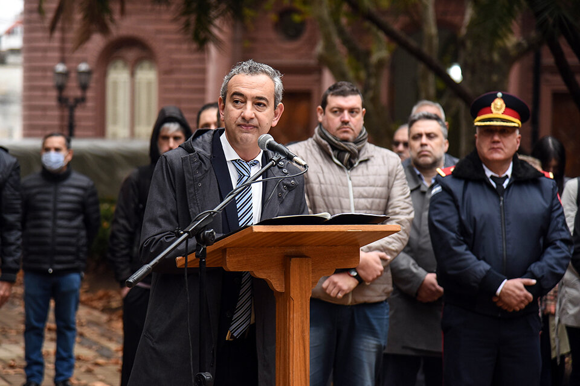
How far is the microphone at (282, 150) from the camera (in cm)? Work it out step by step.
Edges: (262, 134), (304, 168)
True size parallel to the image plane ≈ 22.7 cm
Apparent size = sqrt((304 - 262)^2 + (168 - 134)^2) = 54 px
Focal length ≈ 1530 px
Depth = focal length * true size / apparent size = 1530 * 22.7 / 54 = 643.2 cm
